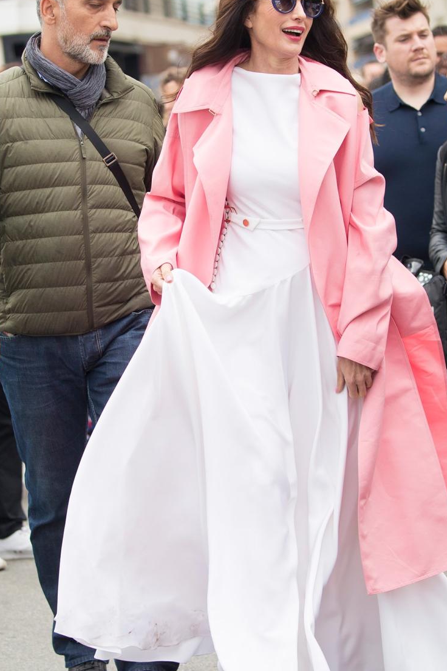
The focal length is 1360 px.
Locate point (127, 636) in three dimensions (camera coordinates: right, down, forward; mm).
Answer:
(-288, 903, 4079)

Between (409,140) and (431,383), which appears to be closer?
(431,383)

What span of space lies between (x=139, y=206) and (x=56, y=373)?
660 mm

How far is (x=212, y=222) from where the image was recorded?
4184mm

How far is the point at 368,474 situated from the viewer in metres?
4.08

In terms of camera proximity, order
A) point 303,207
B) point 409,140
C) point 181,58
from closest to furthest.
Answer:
point 303,207 < point 181,58 < point 409,140

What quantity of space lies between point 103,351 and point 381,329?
1.11m

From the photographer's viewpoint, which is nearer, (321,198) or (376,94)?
(321,198)

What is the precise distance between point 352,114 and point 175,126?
0.58 metres

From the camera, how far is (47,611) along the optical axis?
5894 millimetres

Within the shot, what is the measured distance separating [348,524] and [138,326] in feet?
3.60

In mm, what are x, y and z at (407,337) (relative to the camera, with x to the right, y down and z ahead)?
(582, 8, 4283)

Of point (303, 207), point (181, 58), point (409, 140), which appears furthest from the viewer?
point (409, 140)

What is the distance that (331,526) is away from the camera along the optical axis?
4.09m

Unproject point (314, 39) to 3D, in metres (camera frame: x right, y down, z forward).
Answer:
(0.30, -0.98, 4.50)

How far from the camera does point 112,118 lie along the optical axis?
4.74m

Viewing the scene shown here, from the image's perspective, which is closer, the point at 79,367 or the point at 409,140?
the point at 79,367

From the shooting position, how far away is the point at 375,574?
4.03 meters

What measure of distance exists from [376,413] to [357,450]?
154 mm

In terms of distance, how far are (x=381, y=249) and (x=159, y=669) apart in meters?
1.51

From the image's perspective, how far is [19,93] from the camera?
462cm

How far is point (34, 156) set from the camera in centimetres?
459

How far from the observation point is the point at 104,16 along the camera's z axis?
4654mm
